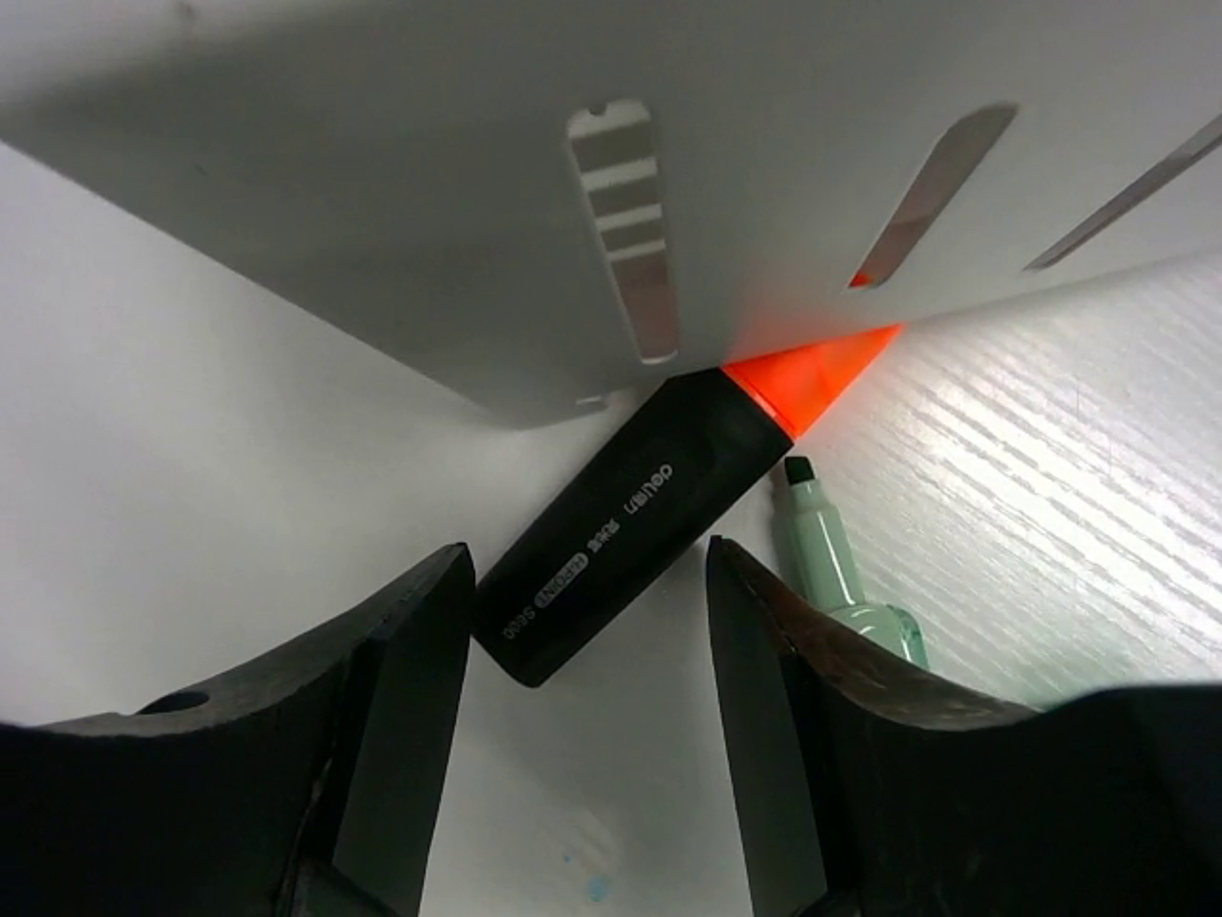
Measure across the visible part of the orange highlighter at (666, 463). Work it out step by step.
True size ≈ 2.6 cm
Edge pixels: (627, 424), (718, 515)
Size in the image = sqrt((718 - 627)^2 + (515 - 424)^2) = 129 px
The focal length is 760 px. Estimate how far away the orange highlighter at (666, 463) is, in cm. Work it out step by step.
Depth = focal length * true size / size in the image = 760 * 2.6 / 129 = 15.3 cm
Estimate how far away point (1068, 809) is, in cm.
3.8
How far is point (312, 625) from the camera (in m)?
0.168
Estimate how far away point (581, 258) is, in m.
0.075
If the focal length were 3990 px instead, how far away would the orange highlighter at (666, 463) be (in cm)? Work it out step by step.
Depth = focal length * true size / size in the image = 3990 * 2.6 / 129 = 80.4 cm
